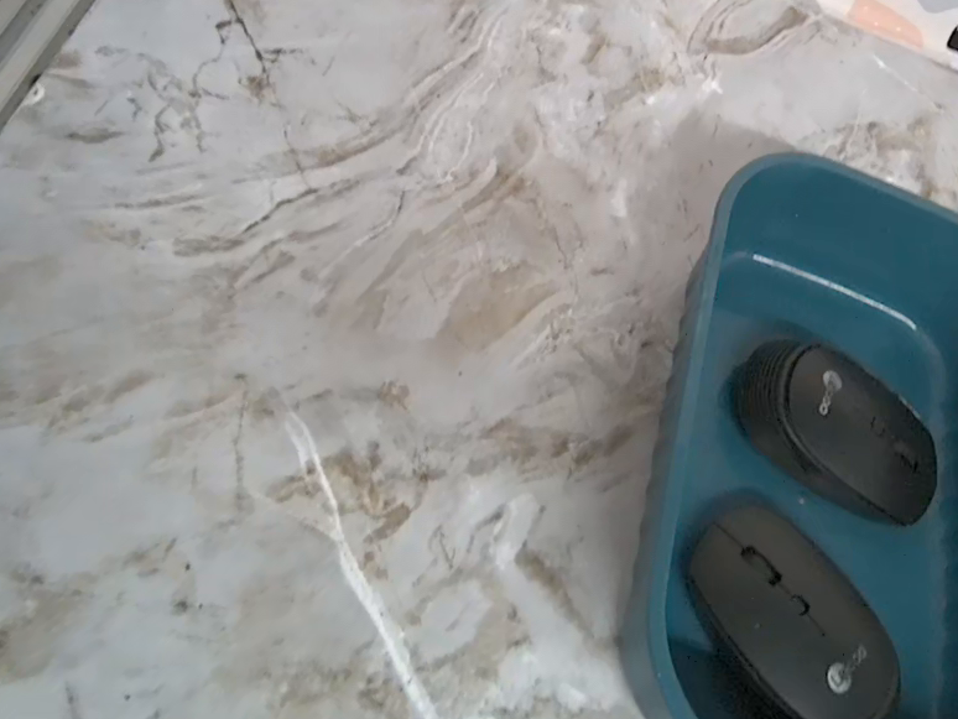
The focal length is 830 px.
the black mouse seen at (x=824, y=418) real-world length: 10.0 centimetres
